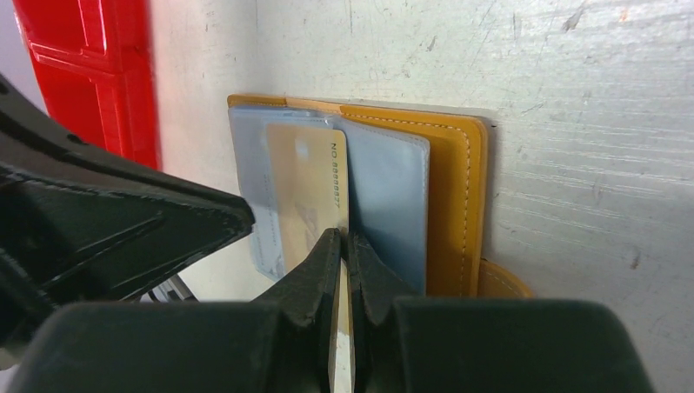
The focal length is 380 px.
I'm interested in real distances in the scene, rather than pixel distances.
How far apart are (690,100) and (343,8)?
0.329 feet

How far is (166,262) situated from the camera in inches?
6.57

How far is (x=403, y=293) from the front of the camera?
8.4 cm

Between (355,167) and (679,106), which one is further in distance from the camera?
(355,167)

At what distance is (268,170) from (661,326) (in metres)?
0.151

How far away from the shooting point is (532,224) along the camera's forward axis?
0.314ft

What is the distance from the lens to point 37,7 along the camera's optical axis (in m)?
0.331

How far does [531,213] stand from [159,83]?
0.336 metres

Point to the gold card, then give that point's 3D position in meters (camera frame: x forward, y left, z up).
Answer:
(303,184), at (0.160, 0.019, 0.005)

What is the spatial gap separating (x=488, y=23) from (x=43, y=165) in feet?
0.513

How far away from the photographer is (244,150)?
0.635 feet

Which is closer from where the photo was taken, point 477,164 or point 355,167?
point 477,164

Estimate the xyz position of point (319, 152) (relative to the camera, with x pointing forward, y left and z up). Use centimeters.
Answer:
(14.5, 1.0, 1.7)

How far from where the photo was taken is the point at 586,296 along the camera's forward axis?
0.089 m

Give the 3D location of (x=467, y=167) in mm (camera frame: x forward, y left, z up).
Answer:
(102, -33, 8)

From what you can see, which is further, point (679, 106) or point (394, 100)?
point (394, 100)

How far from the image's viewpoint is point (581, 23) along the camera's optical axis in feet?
0.247

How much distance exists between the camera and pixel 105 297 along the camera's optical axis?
161mm
